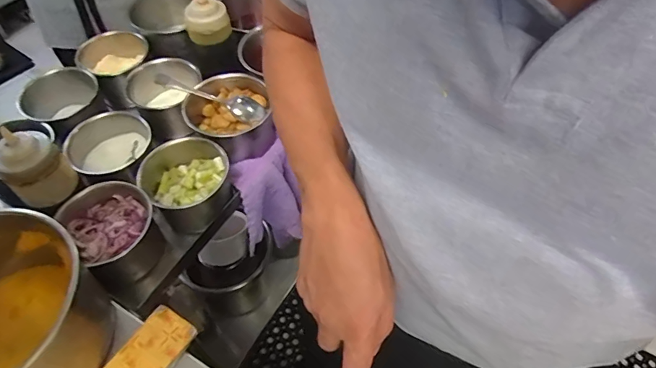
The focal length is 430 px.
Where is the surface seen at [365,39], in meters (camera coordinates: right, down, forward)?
(0.021, -0.080, 0.237)

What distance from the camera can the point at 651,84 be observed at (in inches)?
6.44

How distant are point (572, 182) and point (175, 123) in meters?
0.640

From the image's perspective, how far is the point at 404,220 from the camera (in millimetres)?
304

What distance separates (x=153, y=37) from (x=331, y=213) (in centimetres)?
60.5

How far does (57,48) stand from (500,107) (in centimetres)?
112.1

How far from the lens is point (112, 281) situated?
1.810 feet

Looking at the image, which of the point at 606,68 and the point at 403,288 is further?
the point at 403,288

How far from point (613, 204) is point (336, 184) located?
0.207 metres

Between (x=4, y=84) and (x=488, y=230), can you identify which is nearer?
(x=488, y=230)

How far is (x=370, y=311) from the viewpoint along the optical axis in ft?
1.103

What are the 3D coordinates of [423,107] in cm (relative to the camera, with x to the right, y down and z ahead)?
(5.1, -4.1, 22.9)

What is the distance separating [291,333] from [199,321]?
0.329 metres

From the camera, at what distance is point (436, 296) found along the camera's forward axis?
323 mm

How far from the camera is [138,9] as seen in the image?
79.4 cm

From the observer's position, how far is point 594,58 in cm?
17.0

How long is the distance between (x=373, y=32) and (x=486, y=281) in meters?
0.179

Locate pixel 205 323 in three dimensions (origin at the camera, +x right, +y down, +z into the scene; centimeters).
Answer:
(-30.4, 34.7, 106.3)

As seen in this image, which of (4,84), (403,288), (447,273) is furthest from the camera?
(4,84)

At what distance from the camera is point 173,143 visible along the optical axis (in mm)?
629

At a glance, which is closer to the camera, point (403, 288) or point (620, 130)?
point (620, 130)

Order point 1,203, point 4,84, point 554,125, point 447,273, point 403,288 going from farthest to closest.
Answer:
point 4,84 → point 1,203 → point 403,288 → point 447,273 → point 554,125

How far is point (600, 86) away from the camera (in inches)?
6.90
